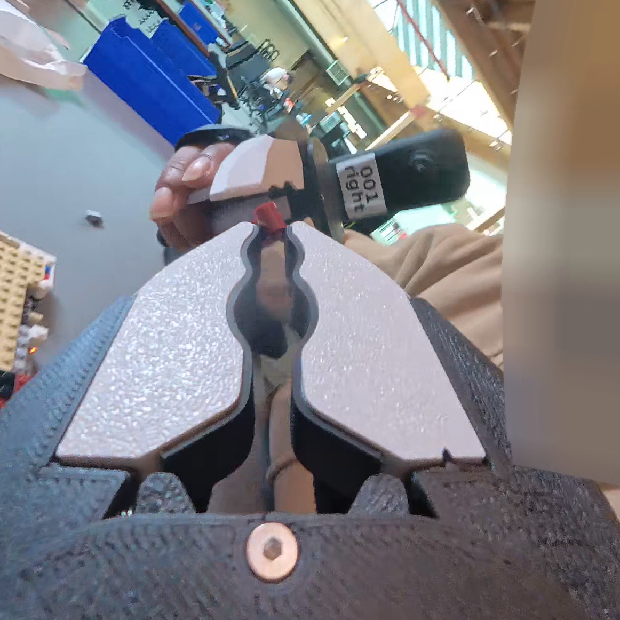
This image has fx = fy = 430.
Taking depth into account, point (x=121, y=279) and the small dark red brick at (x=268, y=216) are 11.1 in apart.
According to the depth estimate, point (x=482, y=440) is 2.8 in from the camera.
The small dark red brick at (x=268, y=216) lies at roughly 5.1 in from the camera.
